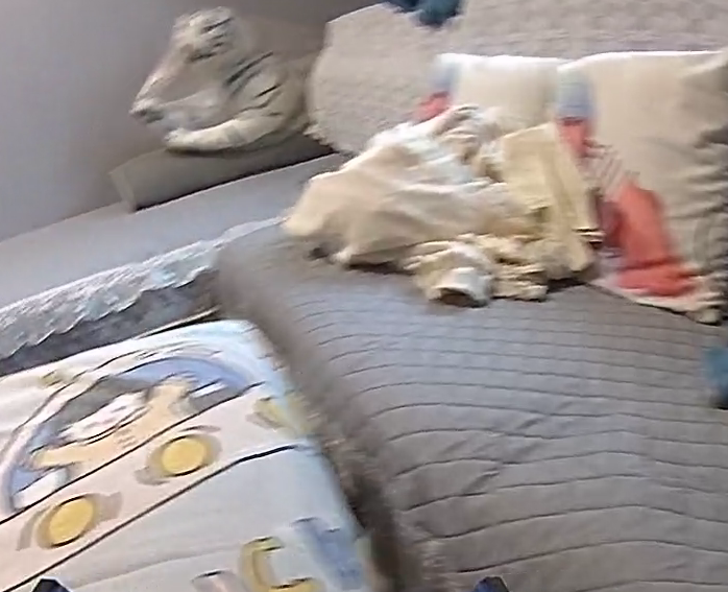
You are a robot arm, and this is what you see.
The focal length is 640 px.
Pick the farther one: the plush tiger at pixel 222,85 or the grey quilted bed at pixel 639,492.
The plush tiger
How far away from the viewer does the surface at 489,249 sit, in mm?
935 mm
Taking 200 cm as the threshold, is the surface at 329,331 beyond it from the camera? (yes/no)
No
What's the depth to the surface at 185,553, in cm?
33.1 cm
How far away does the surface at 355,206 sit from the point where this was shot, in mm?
1030 mm
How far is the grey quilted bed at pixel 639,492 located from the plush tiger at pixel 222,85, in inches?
77.2 in
